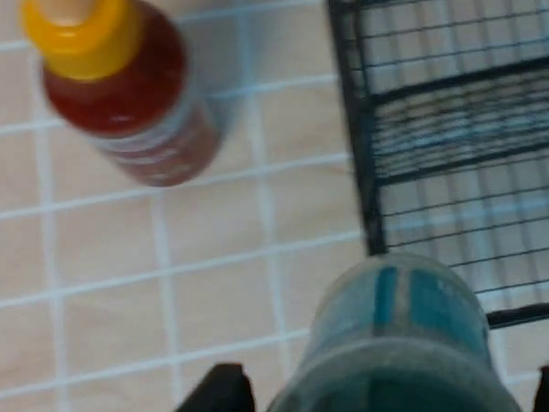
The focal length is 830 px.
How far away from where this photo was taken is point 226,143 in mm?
389

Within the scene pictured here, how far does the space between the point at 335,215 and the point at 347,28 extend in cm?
8.9

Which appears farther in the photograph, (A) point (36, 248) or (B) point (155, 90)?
(A) point (36, 248)

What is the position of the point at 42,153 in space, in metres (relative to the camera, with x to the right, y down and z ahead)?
(-0.104, -0.024, 0.395)

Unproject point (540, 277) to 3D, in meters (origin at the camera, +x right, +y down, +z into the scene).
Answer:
(0.120, 0.032, 0.364)

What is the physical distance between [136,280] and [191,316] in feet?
0.098

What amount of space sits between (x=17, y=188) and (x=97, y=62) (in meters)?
0.147

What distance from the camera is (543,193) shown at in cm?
37.1

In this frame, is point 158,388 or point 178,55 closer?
point 178,55

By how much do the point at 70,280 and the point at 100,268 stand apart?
14mm

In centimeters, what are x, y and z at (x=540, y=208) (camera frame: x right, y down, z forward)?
(12.2, 0.1, 37.0)

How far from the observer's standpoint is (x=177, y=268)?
1.246 feet

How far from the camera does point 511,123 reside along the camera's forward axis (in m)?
0.378

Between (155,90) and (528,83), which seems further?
(528,83)

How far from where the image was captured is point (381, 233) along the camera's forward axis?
364mm

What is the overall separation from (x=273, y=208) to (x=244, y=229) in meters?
0.016

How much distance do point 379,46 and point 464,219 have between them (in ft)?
0.300

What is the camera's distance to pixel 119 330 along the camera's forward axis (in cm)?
37.7

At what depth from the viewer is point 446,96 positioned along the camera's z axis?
0.383 meters

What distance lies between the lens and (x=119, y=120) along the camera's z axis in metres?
0.295

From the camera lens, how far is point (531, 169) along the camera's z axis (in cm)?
37.3
